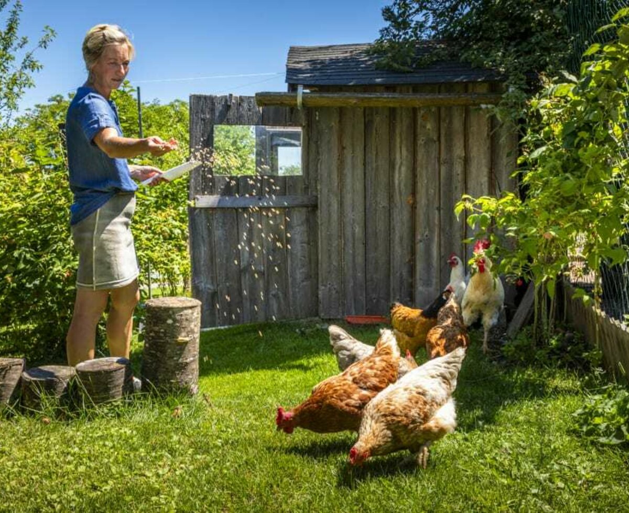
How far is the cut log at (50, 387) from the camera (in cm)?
380.3
